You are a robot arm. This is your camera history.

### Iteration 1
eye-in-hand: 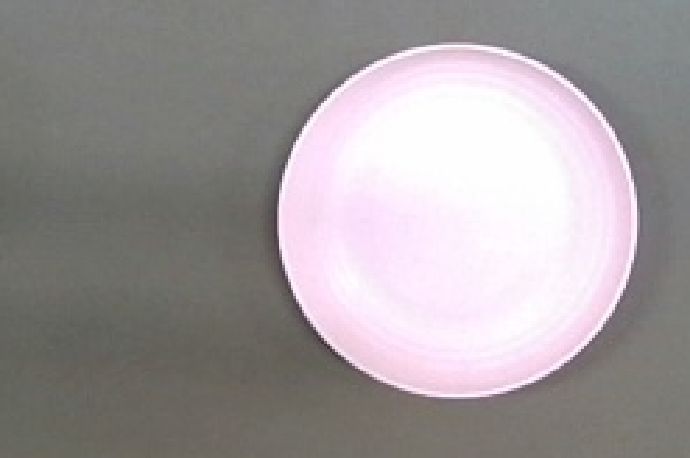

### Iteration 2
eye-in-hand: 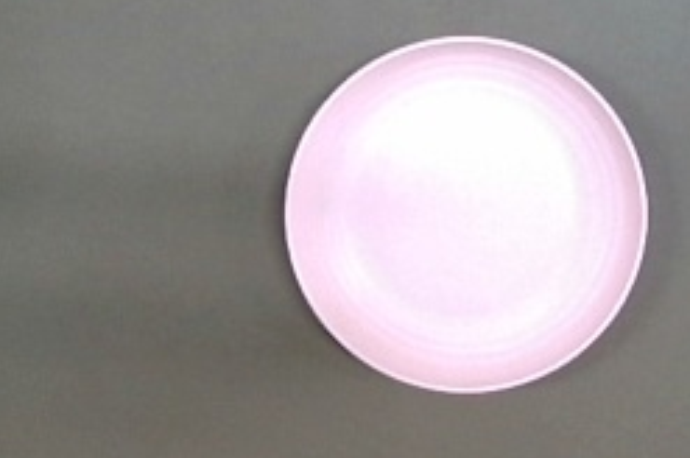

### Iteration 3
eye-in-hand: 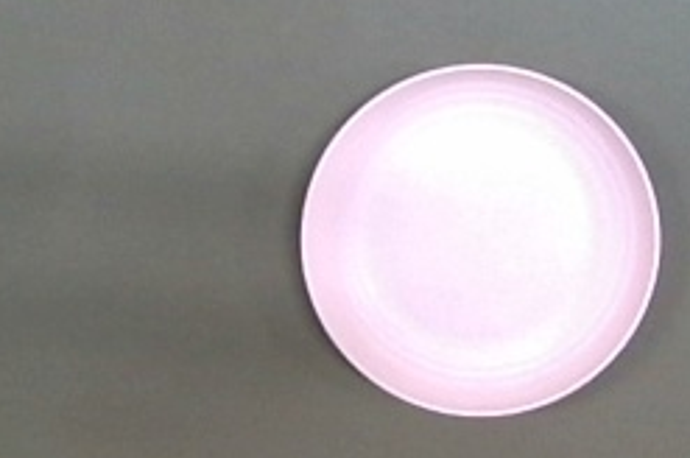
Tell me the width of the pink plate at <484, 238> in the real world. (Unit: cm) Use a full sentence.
The width of the pink plate at <484, 238> is 19.8 centimeters.
